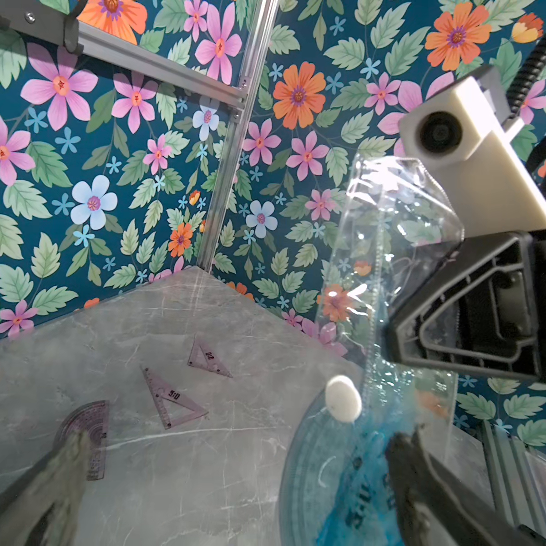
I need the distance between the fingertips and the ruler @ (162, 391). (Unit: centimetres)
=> ~41.0 centimetres
